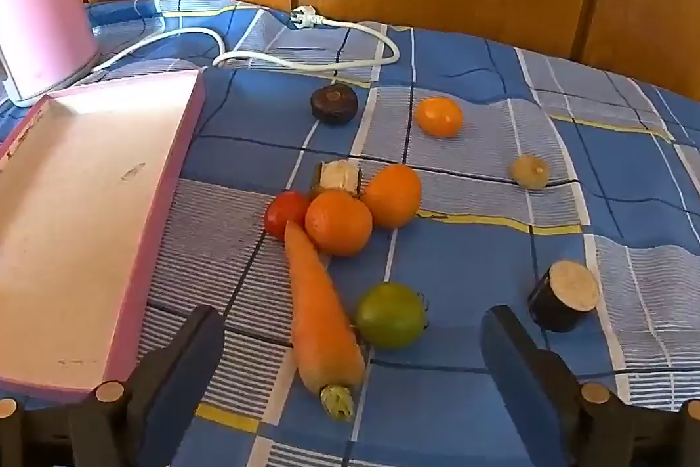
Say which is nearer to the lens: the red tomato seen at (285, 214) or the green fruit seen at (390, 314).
The green fruit, I think.
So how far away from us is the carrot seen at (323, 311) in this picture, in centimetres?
About 18.1 centimetres from the camera.
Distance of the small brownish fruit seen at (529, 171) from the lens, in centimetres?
26.8 centimetres, roughly.
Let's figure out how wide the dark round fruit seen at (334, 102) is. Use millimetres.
Best guess: 40 millimetres.
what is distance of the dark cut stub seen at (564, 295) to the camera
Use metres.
Depth: 0.183 metres.
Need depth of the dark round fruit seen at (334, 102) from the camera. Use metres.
The depth is 0.324 metres.
